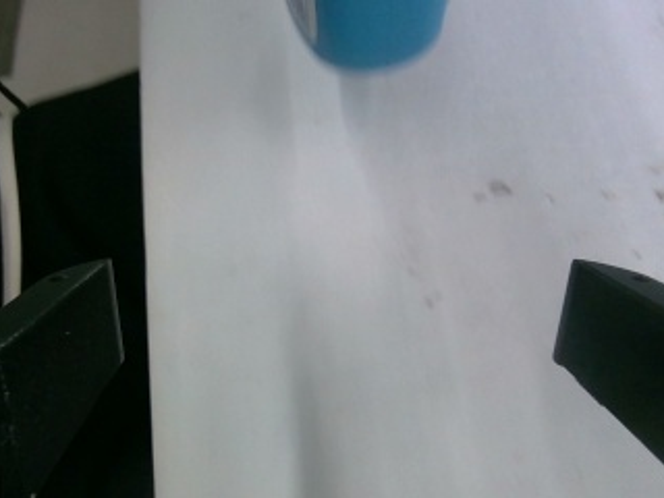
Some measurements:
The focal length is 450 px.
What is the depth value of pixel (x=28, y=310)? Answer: Depth: 68 millimetres.
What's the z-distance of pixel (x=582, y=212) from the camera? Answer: Its depth is about 198 millimetres.
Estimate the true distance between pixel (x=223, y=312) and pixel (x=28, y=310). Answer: roughly 125 millimetres
